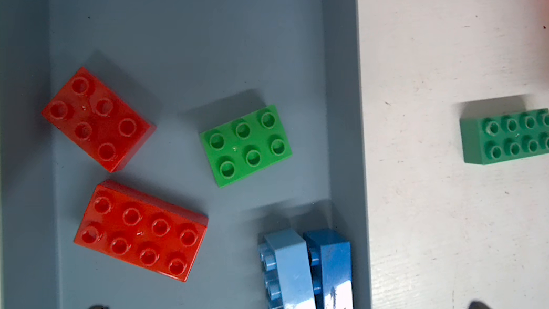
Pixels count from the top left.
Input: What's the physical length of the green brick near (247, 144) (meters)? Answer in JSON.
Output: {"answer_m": 0.05}
